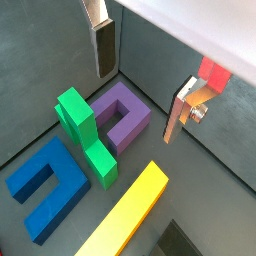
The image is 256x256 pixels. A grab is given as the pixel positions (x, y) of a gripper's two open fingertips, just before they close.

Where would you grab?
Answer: [[64, 145], [97, 107]]

